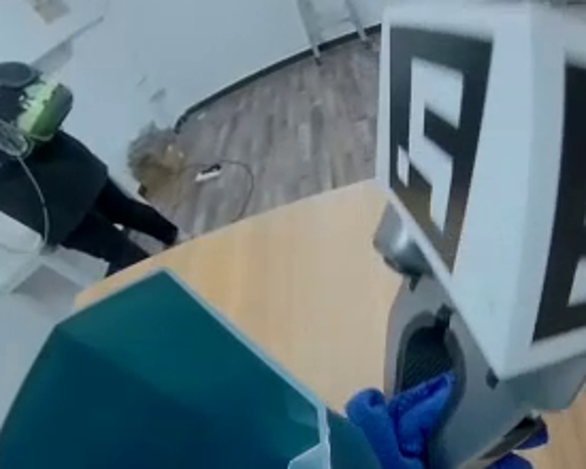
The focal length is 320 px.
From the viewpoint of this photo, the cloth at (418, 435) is 5 in away.
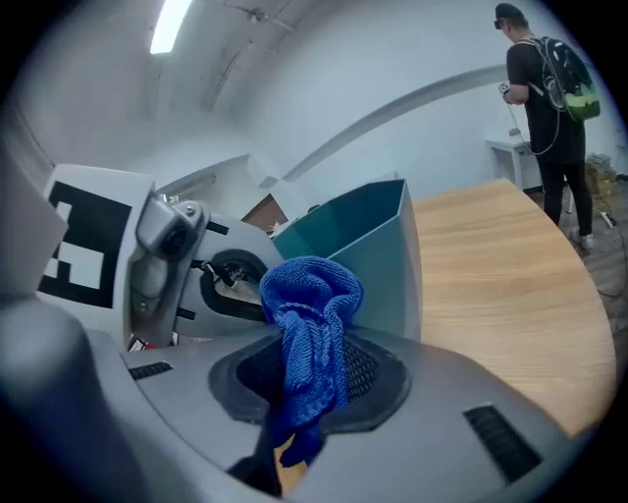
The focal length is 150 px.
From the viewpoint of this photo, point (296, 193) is 103 in away.
